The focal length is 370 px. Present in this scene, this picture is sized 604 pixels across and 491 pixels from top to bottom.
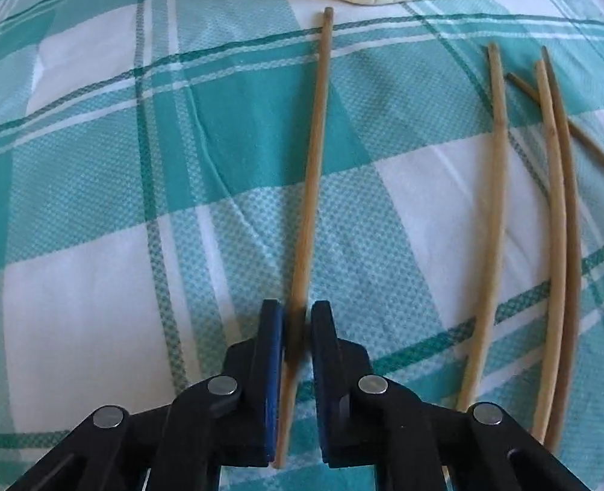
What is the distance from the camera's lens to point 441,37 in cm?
18.7

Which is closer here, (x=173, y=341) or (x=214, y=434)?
(x=214, y=434)

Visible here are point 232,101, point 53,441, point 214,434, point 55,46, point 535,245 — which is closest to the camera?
point 214,434

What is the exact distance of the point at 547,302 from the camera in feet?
0.418

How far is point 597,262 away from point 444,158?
0.302 ft

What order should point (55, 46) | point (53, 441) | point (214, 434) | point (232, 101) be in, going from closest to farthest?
1. point (214, 434)
2. point (53, 441)
3. point (232, 101)
4. point (55, 46)

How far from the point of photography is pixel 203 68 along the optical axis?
0.570ft

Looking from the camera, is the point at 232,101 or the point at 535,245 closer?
the point at 535,245

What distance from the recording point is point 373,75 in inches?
6.79

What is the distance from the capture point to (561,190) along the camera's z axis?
0.144 meters

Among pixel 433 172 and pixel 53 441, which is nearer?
pixel 53 441

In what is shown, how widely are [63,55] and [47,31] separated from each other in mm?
53

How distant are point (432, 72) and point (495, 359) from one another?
5.67 inches

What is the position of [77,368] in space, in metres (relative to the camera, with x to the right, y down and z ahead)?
(-0.084, 0.048, 0.117)

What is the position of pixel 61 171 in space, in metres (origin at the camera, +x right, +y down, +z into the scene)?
(-0.116, -0.034, 0.149)

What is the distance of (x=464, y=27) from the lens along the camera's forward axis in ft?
0.638

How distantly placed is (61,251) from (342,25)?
192mm

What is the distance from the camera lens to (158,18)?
0.634 feet

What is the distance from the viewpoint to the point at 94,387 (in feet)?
0.377

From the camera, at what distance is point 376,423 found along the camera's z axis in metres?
0.074

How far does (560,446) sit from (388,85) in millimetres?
182

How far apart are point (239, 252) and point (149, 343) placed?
47mm

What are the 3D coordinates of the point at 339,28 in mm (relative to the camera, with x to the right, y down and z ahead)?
(22, -125, 189)
